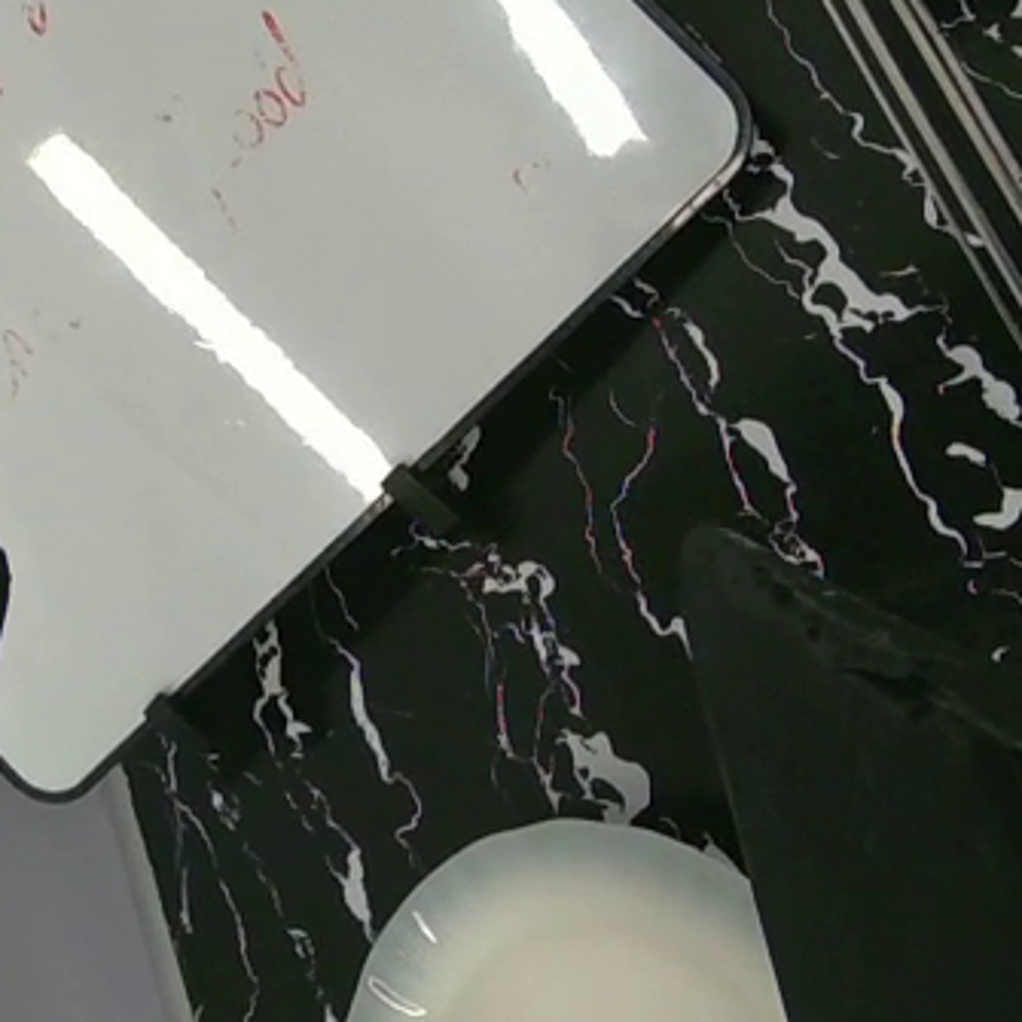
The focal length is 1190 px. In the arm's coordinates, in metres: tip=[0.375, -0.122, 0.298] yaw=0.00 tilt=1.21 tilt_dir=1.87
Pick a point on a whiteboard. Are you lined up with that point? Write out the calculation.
Whiteboard: at (224, 132)
Going straight down, the gripper lands at: (918, 629)
Gap right in the picture ≈ -0.205 m
Gap up in the picture ≈ 0.187 m
Picture right, in the arm's axes = (cos(yaw), sin(yaw)) = (cos(0.00), sin(0.00)) = (1.000, 0.000)
Picture up, in the arm's axes = (-sin(yaw), cos(yaw)) = (0.000, 1.000)
Move = gap right × picture right + gap up × picture up = -0.205 × (1.000, 0.000) + 0.187 × (0.000, 1.000) = (-0.205, 0.187) m
Target = tip + move = (0.375, -0.122) + (-0.205, 0.187) = (0.170, 0.065) m
Length of the move = √((-0.205)² + 0.187²) = 0.277 m
Lined up (within 0.02 m)? 0.277 ≥ 0.02, so no
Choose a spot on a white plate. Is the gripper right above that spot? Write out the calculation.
White plate: at (578, 965)
Going straight down, the gripper lands at: (918, 629)
Gap right in the picture ≈ -0.114 m
Gap up in the picture ≈ -0.110 m
Picture right, in the arm's axes = (cos(yaw), sin(yaw)) = (cos(0.00), sin(0.00)) = (1.000, 0.000)
Picture up, in the arm's axes = (-sin(yaw), cos(yaw)) = (0.000, 1.000)
Move = gap right × picture right + gap up × picture up = -0.114 × (1.000, 0.000) + (-0.110) × (0.000, 1.000) = (-0.114, -0.110) m
Target = tip + move = (0.375, -0.122) + (-0.114, -0.110) = (0.261, -0.232) m
Length of the move = √((-0.114)² + (-0.110)²) = 0.158 m
Lined up (within 0.02 m)? 0.158 ≥ 0.02, so no
